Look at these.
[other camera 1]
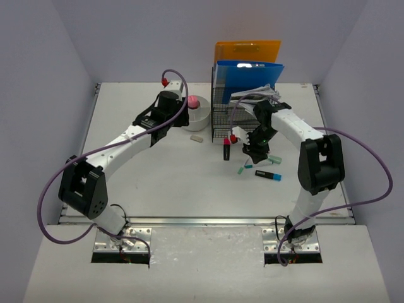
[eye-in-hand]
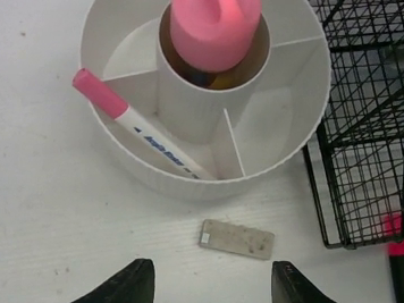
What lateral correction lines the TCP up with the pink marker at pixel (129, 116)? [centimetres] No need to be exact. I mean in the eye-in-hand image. 5 left
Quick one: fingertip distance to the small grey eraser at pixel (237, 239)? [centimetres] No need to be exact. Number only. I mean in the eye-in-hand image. 18
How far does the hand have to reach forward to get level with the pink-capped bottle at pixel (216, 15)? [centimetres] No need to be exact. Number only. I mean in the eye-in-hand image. 11
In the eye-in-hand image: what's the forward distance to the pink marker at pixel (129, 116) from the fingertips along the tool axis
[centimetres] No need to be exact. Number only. 12
